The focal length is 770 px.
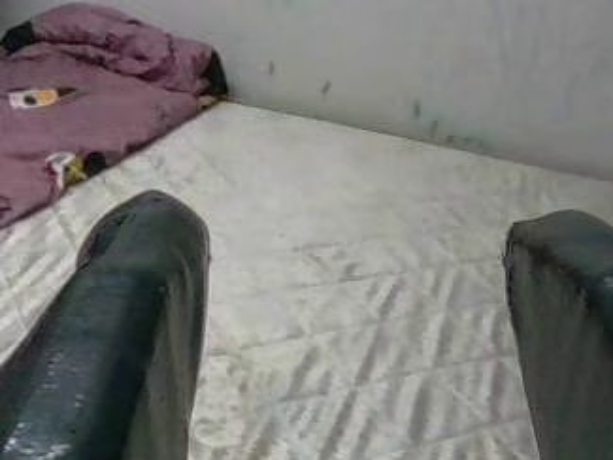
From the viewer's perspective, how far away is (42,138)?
123.5 cm

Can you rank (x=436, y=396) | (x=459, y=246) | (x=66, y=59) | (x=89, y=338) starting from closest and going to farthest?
(x=89, y=338) < (x=436, y=396) < (x=459, y=246) < (x=66, y=59)

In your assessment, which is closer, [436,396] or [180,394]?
[180,394]

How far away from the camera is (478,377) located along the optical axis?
0.844 metres

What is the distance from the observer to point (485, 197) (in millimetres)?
1293

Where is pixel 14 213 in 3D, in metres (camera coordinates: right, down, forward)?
(-0.400, -0.022, 1.044)

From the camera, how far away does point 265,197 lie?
3.928ft

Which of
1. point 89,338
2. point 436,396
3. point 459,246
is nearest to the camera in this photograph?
point 89,338

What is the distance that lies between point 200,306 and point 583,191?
137.1cm

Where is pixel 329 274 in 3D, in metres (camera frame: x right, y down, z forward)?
(0.030, 0.057, 1.004)

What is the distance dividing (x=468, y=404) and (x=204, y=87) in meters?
0.922

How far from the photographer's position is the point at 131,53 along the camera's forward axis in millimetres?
1532

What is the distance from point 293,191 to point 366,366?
17.78 inches

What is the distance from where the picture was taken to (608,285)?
0.075m

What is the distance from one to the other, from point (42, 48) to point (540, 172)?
1.039 metres

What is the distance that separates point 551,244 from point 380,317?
0.846m

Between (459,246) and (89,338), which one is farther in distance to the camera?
(459,246)

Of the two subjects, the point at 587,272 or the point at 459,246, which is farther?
the point at 459,246

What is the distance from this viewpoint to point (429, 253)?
1089mm

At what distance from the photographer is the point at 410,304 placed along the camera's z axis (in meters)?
0.960

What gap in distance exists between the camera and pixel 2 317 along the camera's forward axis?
848 millimetres

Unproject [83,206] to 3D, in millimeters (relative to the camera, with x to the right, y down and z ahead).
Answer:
(-322, -35, 1105)

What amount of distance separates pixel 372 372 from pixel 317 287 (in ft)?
0.562
